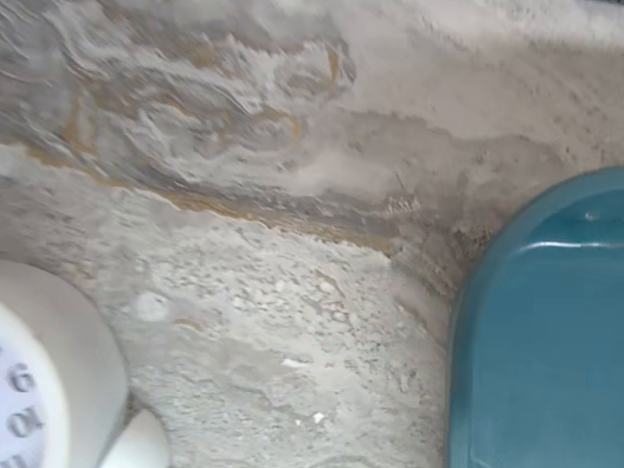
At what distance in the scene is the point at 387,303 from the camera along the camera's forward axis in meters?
0.198

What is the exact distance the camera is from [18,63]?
0.687ft

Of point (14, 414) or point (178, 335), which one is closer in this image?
point (14, 414)

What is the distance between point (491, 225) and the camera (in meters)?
0.195

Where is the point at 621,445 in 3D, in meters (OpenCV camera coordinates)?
(0.122, 0.079, 0.190)

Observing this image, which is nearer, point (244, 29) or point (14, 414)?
point (14, 414)

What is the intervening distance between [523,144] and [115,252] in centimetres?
15.1

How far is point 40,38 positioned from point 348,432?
0.167 meters

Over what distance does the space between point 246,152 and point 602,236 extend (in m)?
0.136

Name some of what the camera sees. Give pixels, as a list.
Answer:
- storage box [475, 410]

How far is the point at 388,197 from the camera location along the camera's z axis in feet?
0.651

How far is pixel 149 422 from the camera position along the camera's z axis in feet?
0.655

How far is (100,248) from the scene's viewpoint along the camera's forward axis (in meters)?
0.206

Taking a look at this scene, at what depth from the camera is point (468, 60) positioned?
19.6 cm

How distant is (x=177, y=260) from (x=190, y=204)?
0.019 metres

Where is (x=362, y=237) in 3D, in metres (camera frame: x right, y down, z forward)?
(0.020, 0.001, 0.199)

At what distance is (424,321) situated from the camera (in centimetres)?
19.7
